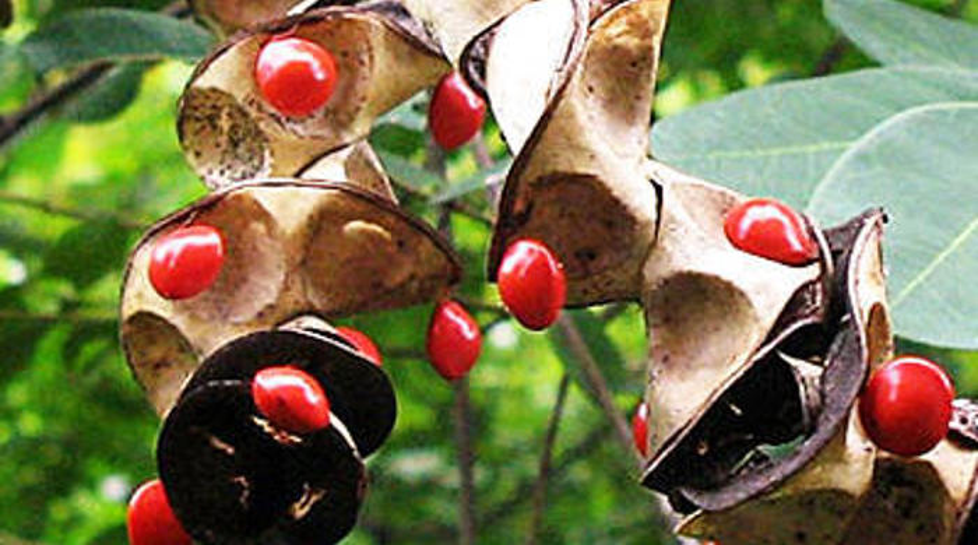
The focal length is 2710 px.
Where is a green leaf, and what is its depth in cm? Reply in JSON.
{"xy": [113, 38], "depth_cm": 33.7}
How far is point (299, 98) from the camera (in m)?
0.234
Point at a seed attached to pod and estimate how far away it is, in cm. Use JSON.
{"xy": [907, 405], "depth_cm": 20.6}
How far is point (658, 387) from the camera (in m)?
0.215
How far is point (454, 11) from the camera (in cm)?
23.2
